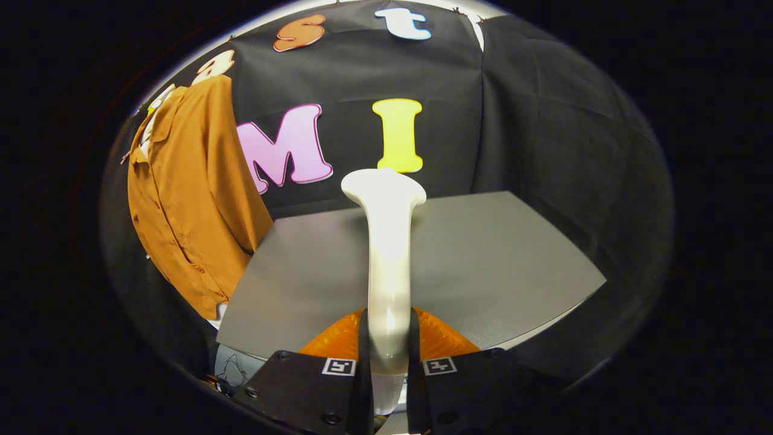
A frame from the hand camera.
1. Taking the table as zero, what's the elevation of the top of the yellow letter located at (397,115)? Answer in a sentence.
It reaches 9.6 inches.
